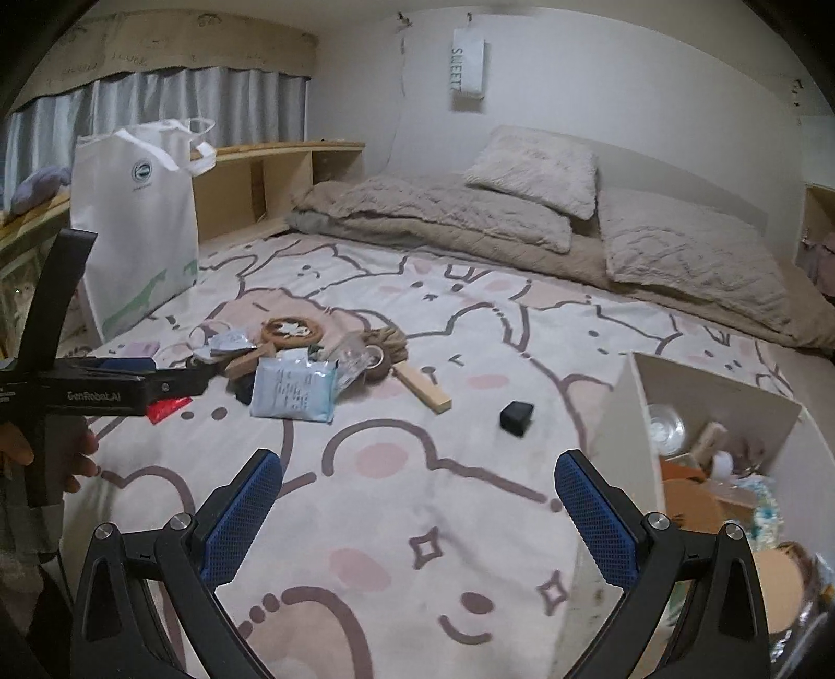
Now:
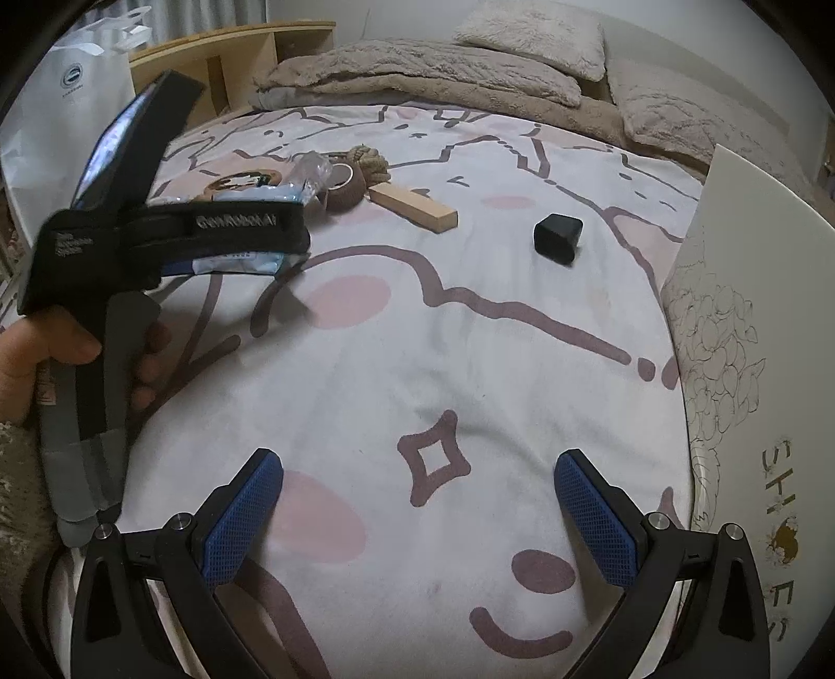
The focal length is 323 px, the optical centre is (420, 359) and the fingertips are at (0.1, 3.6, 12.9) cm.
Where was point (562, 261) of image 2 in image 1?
[516, 434]
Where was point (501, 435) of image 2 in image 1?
[460, 539]
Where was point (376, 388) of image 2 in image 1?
[398, 513]
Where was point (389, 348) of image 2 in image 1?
[406, 492]
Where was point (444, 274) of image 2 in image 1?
[439, 448]
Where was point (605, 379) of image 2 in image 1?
[525, 511]
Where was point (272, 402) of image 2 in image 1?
[338, 514]
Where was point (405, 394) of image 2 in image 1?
[413, 517]
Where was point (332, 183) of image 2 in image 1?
[369, 362]
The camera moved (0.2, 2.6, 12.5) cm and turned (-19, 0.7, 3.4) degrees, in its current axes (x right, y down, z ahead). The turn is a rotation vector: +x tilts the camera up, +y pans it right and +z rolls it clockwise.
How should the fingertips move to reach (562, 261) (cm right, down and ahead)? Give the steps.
Same point in image 1: (516, 434)
Lens distortion: too large to triangulate
Estimated depth ~ 18.0 cm
Right of the camera ~ 8.8 cm
Down from the camera ~ -6.1 cm
Offset = (right, down, depth) - fingertips = (8.8, -6.1, 18.0) - (0.1, 3.6, 12.9) = (8.7, -9.7, 5.1) cm
Between the fingers? no
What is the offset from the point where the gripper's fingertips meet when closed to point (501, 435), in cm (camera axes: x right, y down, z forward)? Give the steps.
Same point in image 1: (460, 539)
Lens distortion: too large to triangulate
Estimated depth ~ 11.2 cm
Right of the camera = (x - centre x) * depth / focal length = (501 - 420) * 11.2 / 323 = 2.8 cm
Down from the camera = (y - centre y) * depth / focal length = (435 - 359) * 11.2 / 323 = 2.6 cm
Offset = (right, down, depth) - fingertips = (2.8, 2.6, 11.2) - (0.1, 3.6, 12.9) = (2.7, -1.0, -1.7) cm
Between the fingers? maybe
